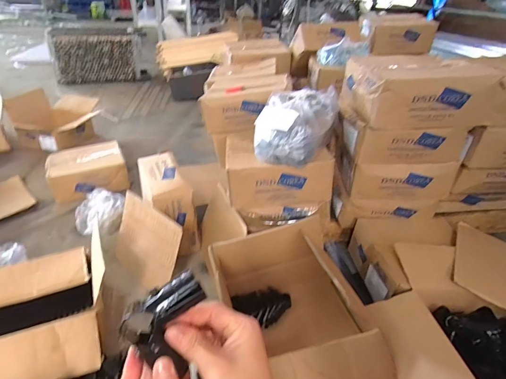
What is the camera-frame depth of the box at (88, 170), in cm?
151.8
